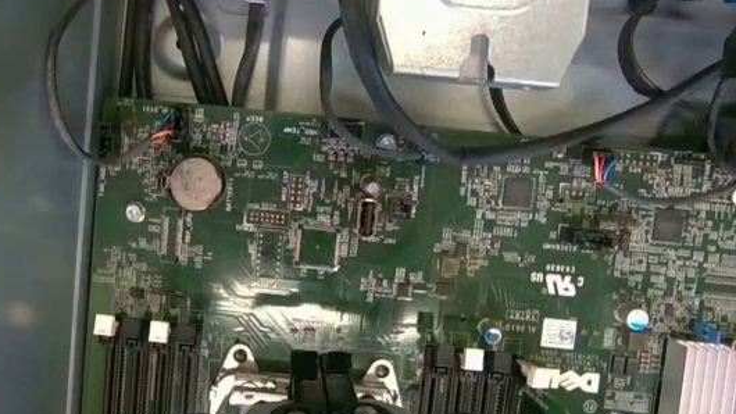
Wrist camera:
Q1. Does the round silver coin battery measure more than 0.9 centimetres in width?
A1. Yes.

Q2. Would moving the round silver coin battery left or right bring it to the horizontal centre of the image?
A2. right

